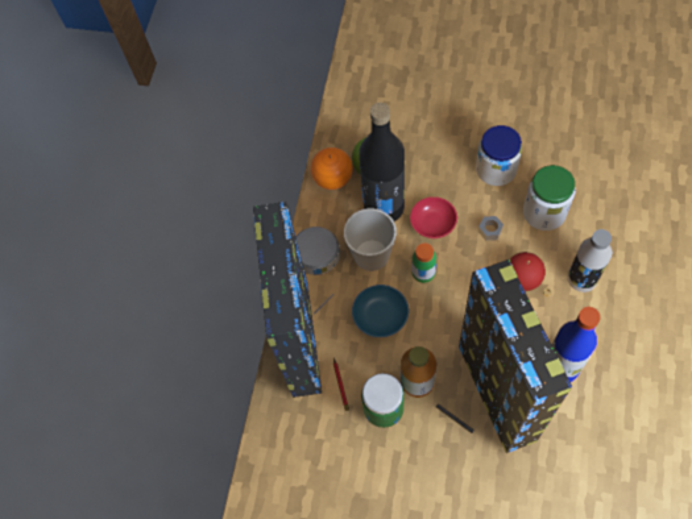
Where along the depth axis is the point at (121,13), counting from the camera? 234 cm from the camera.
Estimate the distance from the camera to the jar seen at (548,198). I'd say 139 cm.
Straight-line distance, the nut seen at (493,223) to the jar seen at (548,198)? About 13 cm.
